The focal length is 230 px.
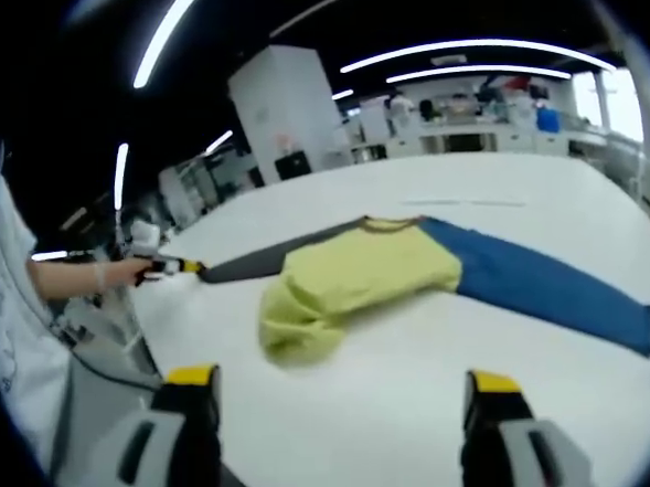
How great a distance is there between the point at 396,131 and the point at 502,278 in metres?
2.471

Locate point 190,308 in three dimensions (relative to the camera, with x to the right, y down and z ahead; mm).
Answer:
(-297, 135, 431)

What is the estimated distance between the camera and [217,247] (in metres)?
0.743

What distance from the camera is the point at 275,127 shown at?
2730 mm

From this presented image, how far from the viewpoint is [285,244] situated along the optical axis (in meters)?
0.540

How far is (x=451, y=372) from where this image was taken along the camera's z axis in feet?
0.518

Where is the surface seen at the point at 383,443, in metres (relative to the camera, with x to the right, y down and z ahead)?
(0.043, 0.154, 0.125)

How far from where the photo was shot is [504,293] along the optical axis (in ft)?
0.659

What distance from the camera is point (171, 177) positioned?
15.602 ft

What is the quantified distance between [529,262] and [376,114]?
8.060ft

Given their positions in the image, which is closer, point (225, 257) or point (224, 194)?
point (225, 257)

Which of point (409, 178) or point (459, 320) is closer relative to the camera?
point (459, 320)

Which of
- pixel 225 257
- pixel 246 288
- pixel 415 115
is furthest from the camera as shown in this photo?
pixel 415 115

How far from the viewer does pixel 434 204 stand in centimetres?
46.8

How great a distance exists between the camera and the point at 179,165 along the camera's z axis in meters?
4.867

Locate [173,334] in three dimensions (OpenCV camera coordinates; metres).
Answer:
(-0.305, 0.171, 0.364)

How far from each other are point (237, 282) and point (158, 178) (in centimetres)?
589.9

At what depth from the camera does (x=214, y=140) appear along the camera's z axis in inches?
194.63

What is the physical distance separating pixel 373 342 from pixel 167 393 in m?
0.202

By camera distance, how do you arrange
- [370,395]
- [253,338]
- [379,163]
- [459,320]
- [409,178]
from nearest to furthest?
1. [370,395]
2. [459,320]
3. [253,338]
4. [409,178]
5. [379,163]

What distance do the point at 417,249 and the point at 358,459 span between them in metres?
0.291

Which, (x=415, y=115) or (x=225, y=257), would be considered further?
(x=415, y=115)

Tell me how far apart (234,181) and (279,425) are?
19.476 ft
